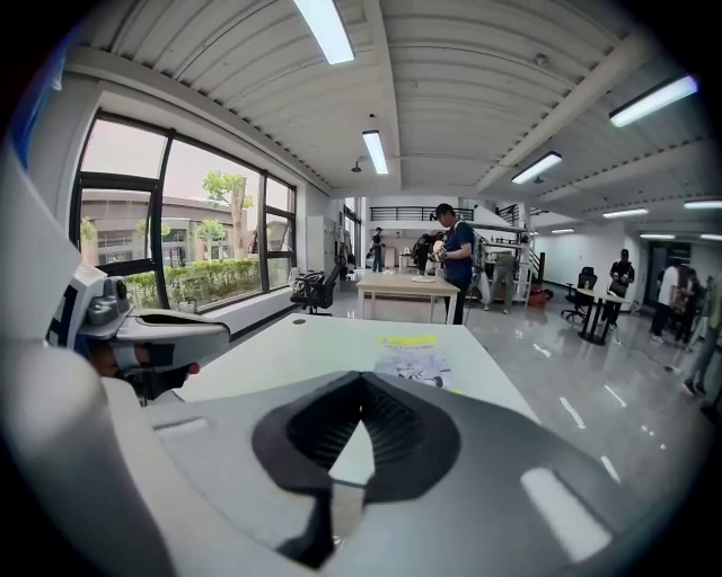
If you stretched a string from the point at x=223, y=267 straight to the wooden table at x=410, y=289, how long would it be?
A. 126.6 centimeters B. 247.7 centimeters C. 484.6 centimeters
B. 247.7 centimeters
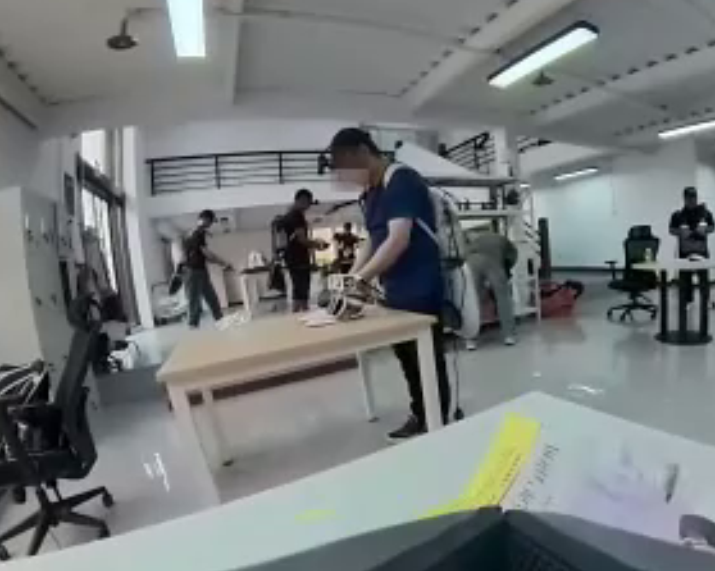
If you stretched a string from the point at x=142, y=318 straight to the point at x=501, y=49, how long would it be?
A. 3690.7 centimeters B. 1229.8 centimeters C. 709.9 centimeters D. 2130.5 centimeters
C. 709.9 centimeters
